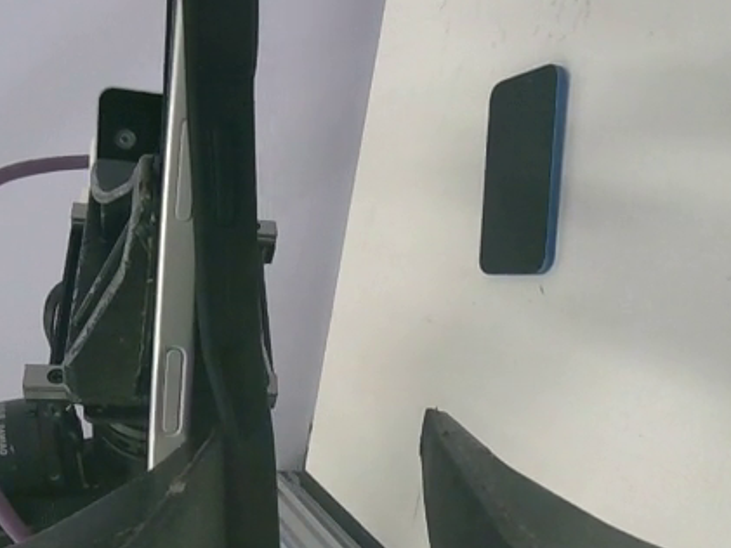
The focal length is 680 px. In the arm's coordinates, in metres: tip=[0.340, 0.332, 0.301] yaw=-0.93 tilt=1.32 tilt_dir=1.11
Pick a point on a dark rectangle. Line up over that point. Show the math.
Dark rectangle: pixel (525, 169)
Spot straight below the gripper: right of the picture
Error right in the picture ≈ -0.199 m
Error up in the picture ≈ 0.195 m
Picture right, in the arm's axes = (cos(yaw), sin(yaw)) = (cos(-0.93), sin(-0.93)) = (0.598, -0.802)
Picture up, in the arm's axes = (-sin(yaw), cos(yaw)) = (0.802, 0.598)
Move = error right × picture right + error up × picture up = -0.199 × (0.598, -0.802) + 0.195 × (0.802, 0.598) = (0.037, 0.276) m
Target = tip + move = (0.340, 0.332) + (0.037, 0.276) = (0.377, 0.608) m
Length of the move = √(0.037² + 0.276²) = 0.278 m
Lined up before moving (within 0.02 m)? 0.278 ≥ 0.02, so no
